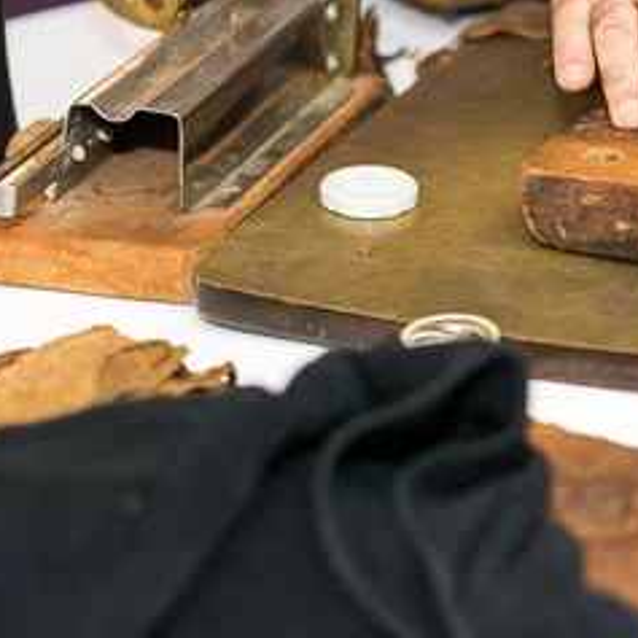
The white bottle cap at (370, 192): how long (m)? Leave out the unit.
Answer: 0.04
